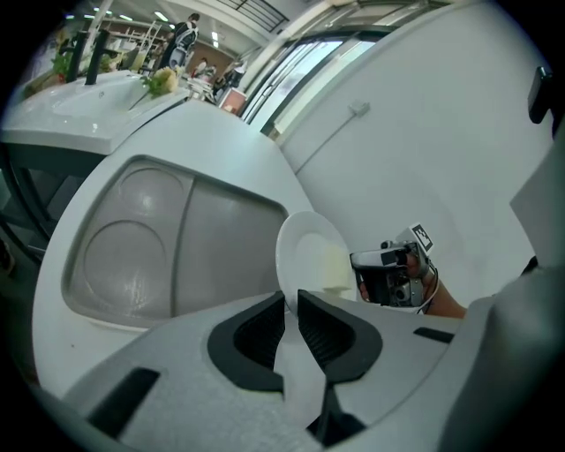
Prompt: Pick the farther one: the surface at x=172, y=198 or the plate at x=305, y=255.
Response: the surface at x=172, y=198

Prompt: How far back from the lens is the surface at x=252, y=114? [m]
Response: about 1.983 metres

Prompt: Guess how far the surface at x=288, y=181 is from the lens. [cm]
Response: about 61.6 centimetres

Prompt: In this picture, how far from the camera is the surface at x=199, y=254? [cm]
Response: about 17.8 centimetres

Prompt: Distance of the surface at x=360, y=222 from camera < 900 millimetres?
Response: yep

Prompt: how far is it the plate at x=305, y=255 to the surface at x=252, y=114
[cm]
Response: about 283.2 centimetres

